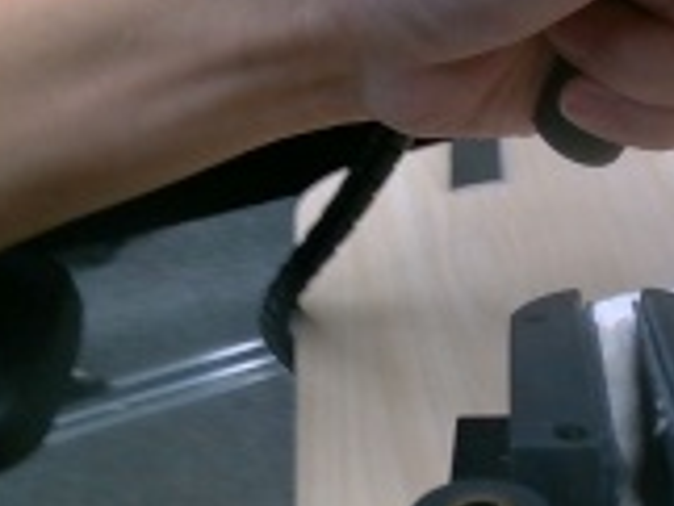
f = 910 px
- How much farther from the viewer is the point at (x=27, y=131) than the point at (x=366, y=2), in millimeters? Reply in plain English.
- Roughly 62mm.
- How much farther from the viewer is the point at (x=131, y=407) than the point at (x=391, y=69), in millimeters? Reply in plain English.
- Roughly 1190mm.
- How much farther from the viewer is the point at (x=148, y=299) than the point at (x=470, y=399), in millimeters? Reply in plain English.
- Roughly 1311mm.
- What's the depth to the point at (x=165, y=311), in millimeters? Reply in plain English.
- The camera is 1531mm from the point at (x=165, y=311).
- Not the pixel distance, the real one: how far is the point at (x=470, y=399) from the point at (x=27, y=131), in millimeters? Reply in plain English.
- Best guess: 134mm.
